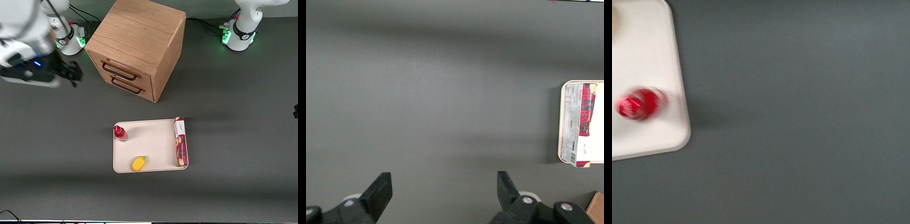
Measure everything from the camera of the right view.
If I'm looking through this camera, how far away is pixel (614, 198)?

63.5 cm.

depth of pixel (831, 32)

66.9 cm.

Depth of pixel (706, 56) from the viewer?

64.5 cm.

